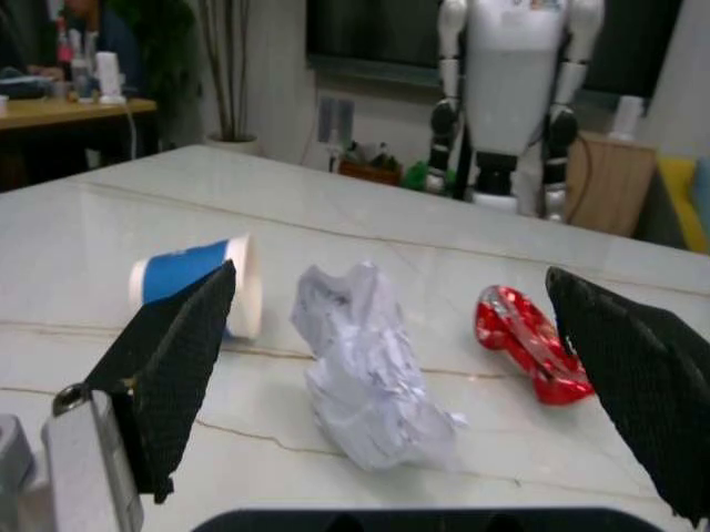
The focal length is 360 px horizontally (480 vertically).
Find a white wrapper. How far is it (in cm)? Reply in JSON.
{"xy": [373, 407], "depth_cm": 25.8}
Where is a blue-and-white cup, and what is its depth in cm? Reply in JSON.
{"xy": [161, 276], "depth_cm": 35.3}
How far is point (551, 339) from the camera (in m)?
0.344
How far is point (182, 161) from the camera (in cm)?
91.1
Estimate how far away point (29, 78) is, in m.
1.604
